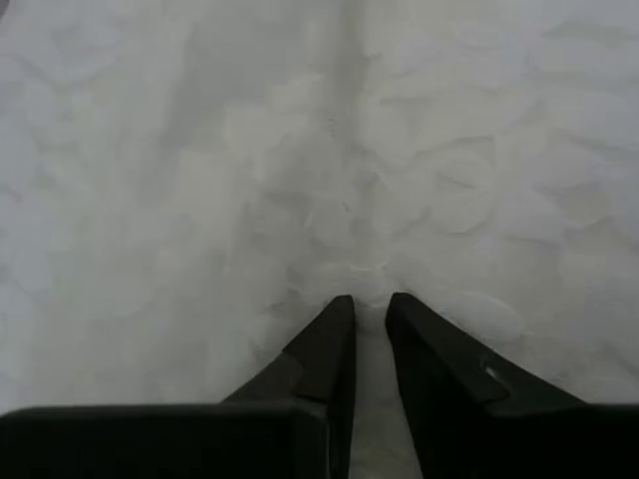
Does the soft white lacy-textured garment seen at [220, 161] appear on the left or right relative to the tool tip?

Left.

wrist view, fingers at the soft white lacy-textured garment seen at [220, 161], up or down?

Up.

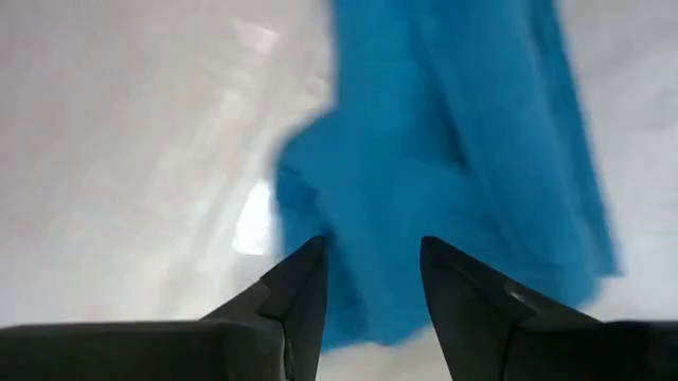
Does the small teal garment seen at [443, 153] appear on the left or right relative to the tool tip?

Right.

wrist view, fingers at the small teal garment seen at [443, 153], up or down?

Up.

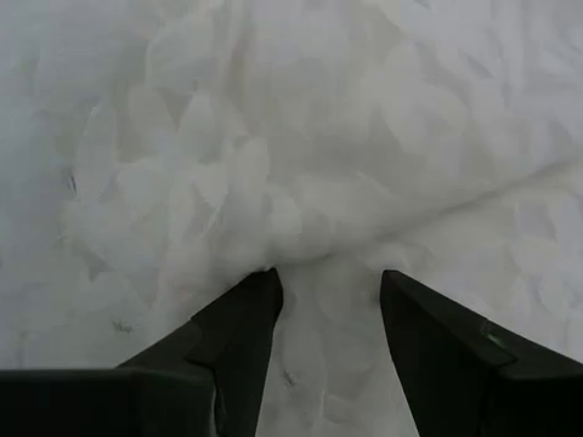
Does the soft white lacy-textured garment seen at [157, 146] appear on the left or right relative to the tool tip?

Left.

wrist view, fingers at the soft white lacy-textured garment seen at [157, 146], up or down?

Up.

